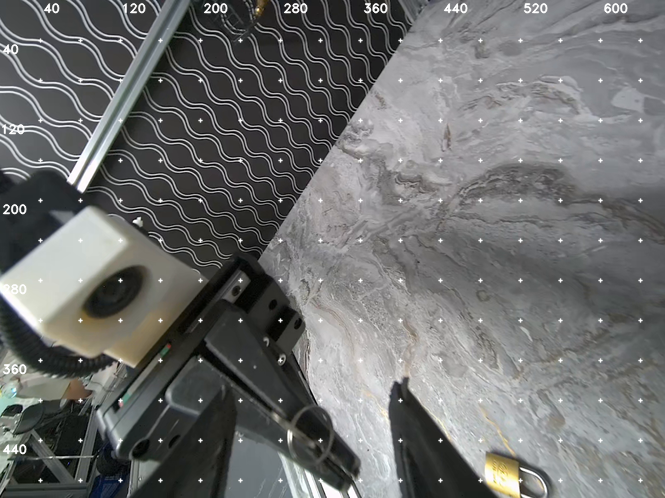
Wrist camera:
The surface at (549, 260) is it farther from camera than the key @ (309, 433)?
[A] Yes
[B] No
A
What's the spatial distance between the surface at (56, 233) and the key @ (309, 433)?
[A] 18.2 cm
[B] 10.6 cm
B
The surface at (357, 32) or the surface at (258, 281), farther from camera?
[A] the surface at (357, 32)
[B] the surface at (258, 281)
A
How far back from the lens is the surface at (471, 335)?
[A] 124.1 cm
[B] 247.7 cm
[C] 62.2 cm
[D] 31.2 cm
D
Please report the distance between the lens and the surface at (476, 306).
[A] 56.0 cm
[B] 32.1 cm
B
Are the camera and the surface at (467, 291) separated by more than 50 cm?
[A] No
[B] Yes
A
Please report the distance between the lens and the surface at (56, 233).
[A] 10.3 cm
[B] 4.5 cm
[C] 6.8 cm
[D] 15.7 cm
C
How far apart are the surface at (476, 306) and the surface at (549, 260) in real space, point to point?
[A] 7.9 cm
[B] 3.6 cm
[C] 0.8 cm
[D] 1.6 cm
A
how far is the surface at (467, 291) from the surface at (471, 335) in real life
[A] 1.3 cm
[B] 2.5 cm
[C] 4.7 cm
C
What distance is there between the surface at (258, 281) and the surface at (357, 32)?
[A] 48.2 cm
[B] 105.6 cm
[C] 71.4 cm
C
